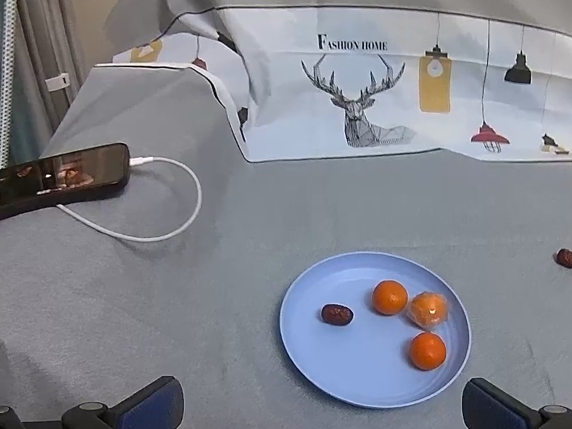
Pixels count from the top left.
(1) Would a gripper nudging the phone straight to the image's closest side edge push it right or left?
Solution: left
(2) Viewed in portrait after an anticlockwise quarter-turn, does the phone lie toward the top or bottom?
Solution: bottom
